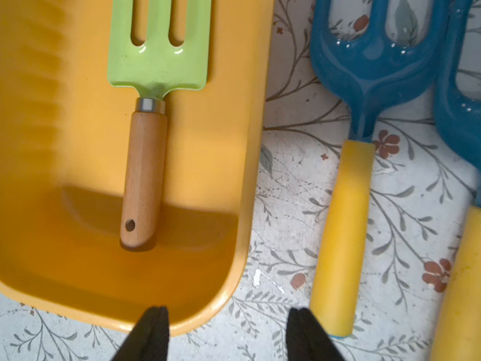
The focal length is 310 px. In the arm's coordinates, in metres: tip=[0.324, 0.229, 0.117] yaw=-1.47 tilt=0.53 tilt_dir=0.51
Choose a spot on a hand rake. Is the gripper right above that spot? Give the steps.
Hand rake: at (155, 75)
Spot straight below the gripper: (272, 234)
Gap right in the picture ~ -0.079 m
Gap up in the picture ~ 0.097 m
Picture right, in the arm's axes = (cos(yaw), sin(yaw)) = (cos(-1.47), sin(-1.47)) = (0.101, -0.995)
Picture up, in the arm's axes = (-sin(yaw), cos(yaw)) = (0.995, 0.101)
Move = gap right * picture right + gap up * picture up = -0.079 * (0.101, -0.995) + 0.097 * (0.995, 0.101) = (0.089, 0.088) m
New position = tip + move = (0.324, 0.229) + (0.089, 0.088) = (0.413, 0.317) m
Distance to move = sqrt(0.089**2 + 0.088**2) = 0.125 m
Lined up (within 0.02 m)? 0.125 >= 0.02, so no
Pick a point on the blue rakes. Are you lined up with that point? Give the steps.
Blue rakes: at (371, 66)
Spot straight below the gripper: (272, 234)
Gap right in the picture ~ 0.057 m
Gap up in the picture ~ 0.097 m
Picture right, in the arm's axes = (cos(yaw), sin(yaw)) = (cos(-1.47), sin(-1.47)) = (0.101, -0.995)
Picture up, in the arm's axes = (-sin(yaw), cos(yaw)) = (0.995, 0.101)
Move = gap right * picture right + gap up * picture up = 0.057 * (0.101, -0.995) + 0.097 * (0.995, 0.101) = (0.102, -0.047) m
New position = tip + move = (0.324, 0.229) + (0.102, -0.047) = (0.426, 0.182) m
Distance to move = sqrt(0.102**2 + (-0.047)**2) = 0.112 m
Lined up (within 0.02 m)? 0.112 >= 0.02, so no
